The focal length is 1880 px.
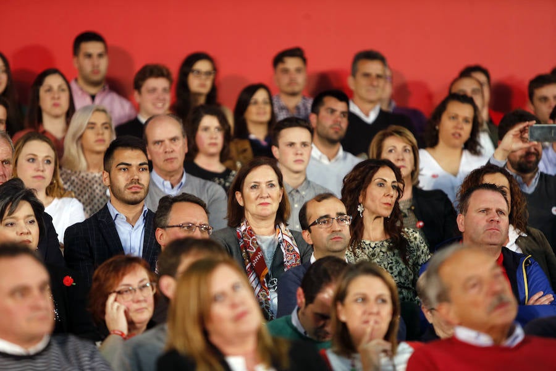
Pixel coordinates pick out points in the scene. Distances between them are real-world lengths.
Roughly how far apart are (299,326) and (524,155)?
389 cm

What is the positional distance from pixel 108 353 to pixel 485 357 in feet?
4.26

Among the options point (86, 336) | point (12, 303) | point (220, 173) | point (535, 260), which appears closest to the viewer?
point (12, 303)

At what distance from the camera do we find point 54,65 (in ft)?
42.5

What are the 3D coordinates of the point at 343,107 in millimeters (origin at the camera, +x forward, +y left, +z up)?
(11469, -398, 477)

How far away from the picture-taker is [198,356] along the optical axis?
5254mm

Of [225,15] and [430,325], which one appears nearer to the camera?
[430,325]

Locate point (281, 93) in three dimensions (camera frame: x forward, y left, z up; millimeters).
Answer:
(12703, -23, 624)

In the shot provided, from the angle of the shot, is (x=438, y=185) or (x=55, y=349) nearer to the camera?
(x=55, y=349)

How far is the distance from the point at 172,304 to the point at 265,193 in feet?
10.8

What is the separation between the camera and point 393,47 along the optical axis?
13734mm

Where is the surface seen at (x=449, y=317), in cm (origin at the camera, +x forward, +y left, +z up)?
(601, -55, -42)

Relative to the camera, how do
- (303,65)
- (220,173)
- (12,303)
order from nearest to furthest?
(12,303) < (220,173) < (303,65)

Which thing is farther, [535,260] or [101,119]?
[101,119]

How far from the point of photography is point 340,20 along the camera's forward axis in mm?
13617

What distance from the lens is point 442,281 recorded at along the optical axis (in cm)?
607

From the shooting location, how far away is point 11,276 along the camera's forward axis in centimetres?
551

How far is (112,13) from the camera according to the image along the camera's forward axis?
42.9ft

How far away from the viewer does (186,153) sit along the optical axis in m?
10.9

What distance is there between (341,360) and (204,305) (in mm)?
1011

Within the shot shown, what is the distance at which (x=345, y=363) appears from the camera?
6.17 m

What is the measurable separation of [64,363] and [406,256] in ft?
10.7

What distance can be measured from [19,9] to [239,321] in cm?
796
